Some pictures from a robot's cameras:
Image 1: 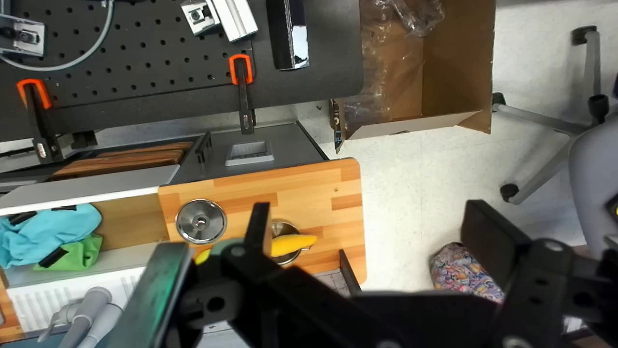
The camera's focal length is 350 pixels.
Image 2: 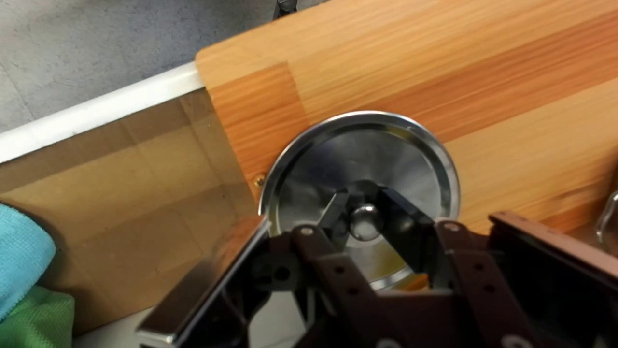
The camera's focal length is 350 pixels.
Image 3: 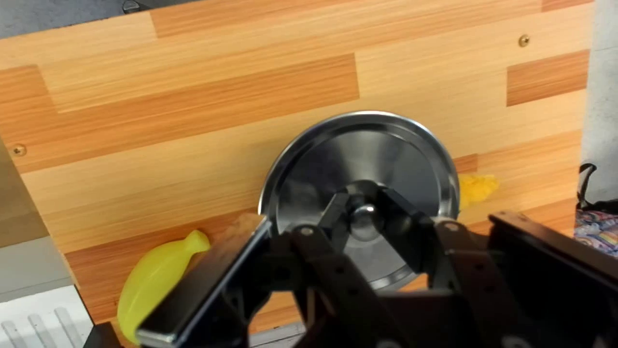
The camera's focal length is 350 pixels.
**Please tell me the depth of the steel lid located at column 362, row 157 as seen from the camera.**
171 mm

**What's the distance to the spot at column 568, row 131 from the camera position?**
282 mm

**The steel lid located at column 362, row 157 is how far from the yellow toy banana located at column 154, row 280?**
169 mm

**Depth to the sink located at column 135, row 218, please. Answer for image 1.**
783 mm

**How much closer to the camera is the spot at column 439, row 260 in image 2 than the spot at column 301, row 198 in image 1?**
608 mm

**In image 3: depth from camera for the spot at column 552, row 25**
247 mm

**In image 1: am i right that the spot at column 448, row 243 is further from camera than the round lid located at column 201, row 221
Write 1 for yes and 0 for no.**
1

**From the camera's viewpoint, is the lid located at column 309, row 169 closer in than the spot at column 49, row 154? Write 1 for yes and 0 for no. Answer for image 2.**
1

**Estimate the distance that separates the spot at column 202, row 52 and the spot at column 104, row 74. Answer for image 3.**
61 mm

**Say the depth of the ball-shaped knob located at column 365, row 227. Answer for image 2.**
162 mm

